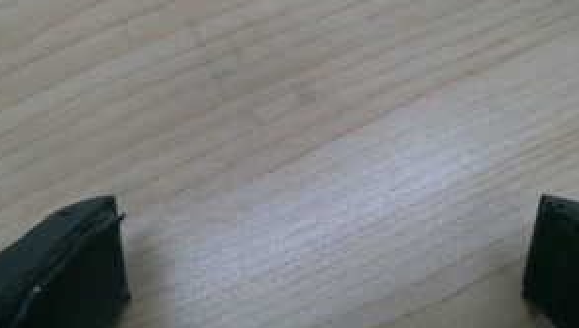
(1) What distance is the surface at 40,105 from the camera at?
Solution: The surface at 40,105 sits about 12.1 cm away.
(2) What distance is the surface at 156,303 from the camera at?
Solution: The surface at 156,303 sits about 9.9 cm away.
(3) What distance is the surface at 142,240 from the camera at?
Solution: The surface at 142,240 sits about 10.5 cm away.
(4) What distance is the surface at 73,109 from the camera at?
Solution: The surface at 73,109 sits about 12.0 cm away.
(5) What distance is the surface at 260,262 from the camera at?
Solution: The surface at 260,262 sits about 10.4 cm away.
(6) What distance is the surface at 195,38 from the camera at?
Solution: The surface at 195,38 sits about 13.1 cm away.
